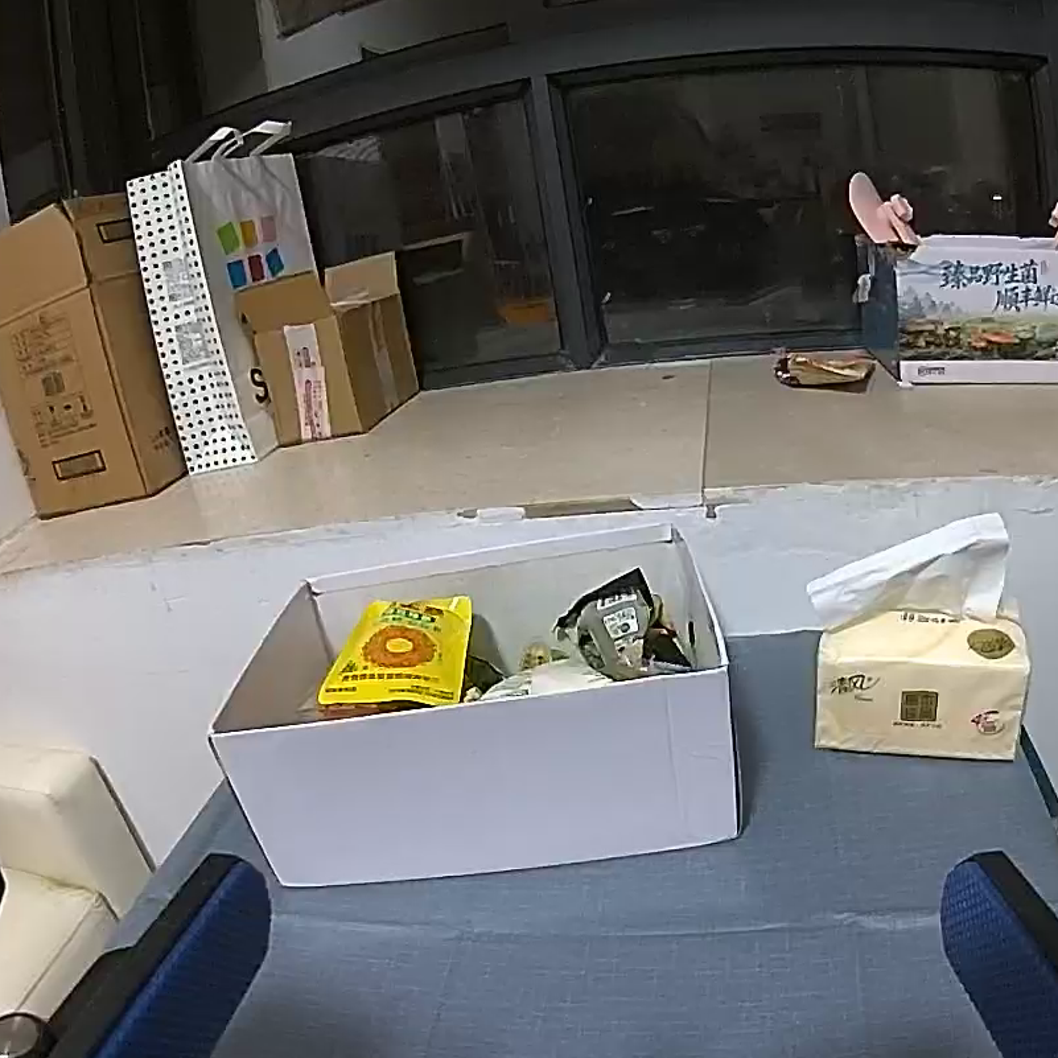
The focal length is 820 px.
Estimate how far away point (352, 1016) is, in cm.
37.4
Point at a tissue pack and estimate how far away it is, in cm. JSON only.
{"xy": [923, 683], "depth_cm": 46.1}
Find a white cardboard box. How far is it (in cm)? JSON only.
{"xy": [513, 785], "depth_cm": 42.9}
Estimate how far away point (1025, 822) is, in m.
0.424
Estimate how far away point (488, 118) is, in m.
0.959
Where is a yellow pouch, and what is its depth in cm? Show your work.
Location: (402, 653)
Edge pixels: (340, 653), (467, 650)
Size in pixels = sqrt((467 - 340)^2 + (653 - 650)^2) = 127 px
Actual size ≈ 8.2 cm
Distance from the camera = focal length * actual size / size in pixels = 820 * 8.2 / 127 = 52.9 cm
